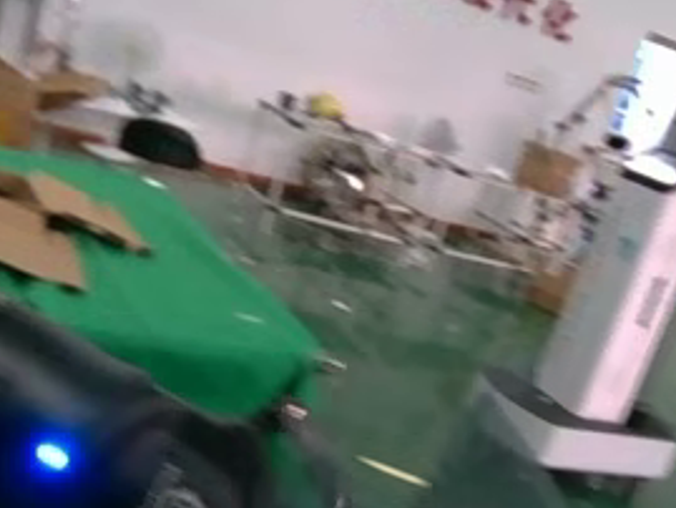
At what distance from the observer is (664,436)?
11.251ft

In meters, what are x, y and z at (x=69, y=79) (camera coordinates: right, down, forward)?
(-0.924, -0.597, 3.449)

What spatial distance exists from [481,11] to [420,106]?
75.2 cm

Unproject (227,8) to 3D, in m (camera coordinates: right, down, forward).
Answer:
(-0.680, -1.506, 6.205)

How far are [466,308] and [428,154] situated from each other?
1189 millimetres

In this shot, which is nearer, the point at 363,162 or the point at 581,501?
the point at 581,501

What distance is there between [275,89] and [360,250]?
116.6cm

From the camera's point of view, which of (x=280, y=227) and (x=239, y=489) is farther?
(x=280, y=227)

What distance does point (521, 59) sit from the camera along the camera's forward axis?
6905mm

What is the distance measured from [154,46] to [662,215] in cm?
382.7

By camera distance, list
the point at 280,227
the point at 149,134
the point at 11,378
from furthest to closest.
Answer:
the point at 280,227 → the point at 149,134 → the point at 11,378

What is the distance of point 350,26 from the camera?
21.190 ft

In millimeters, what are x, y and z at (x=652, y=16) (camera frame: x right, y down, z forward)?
(2254, -1697, 7124)

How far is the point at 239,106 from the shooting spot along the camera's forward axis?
20.858ft

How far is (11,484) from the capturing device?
0.326m

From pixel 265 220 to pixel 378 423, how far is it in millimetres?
2877

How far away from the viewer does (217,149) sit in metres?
6.380

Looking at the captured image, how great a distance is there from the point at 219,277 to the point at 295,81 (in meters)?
4.645

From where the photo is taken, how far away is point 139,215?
2.226 metres

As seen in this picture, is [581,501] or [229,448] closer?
[229,448]

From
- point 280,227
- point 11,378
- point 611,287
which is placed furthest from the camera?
point 280,227

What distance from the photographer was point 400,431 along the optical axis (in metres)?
3.553

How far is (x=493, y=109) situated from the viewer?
692.7cm
